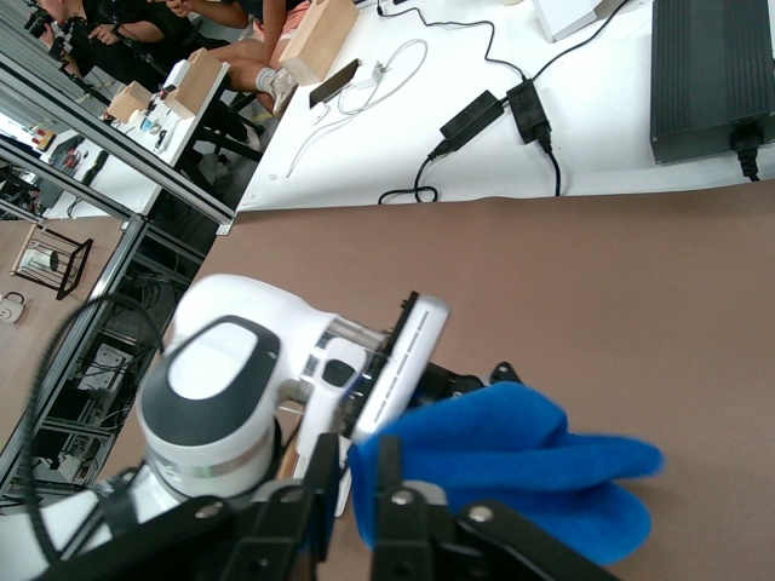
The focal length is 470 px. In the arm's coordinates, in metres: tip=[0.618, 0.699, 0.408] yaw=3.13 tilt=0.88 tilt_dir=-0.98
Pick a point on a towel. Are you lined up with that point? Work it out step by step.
Towel: pixel (499, 442)
Going straight down, the gripper lands at: (359, 462)
Offset right in the picture: about 0.028 m
Offset up in the picture: about 0.016 m
Picture right, in the arm's axes = (cos(yaw), sin(yaw)) = (cos(3.13), sin(3.13)) = (-1.000, 0.012)
Picture up, in the arm's axes = (-sin(yaw), cos(yaw)) = (-0.012, -1.000)
Move = offset right * picture right + offset up * picture up = 0.028 * (-1.000, 0.012) + 0.016 * (-0.012, -1.000) = (-0.028, -0.016) m
New position = tip + move = (0.618, 0.699) + (-0.028, -0.016) = (0.590, 0.683) m
Distance to move = sqrt((-0.028)^2 + (-0.016)^2) = 0.032 m
Lined up (within 0.02 m)? 0.032 >= 0.02, so no
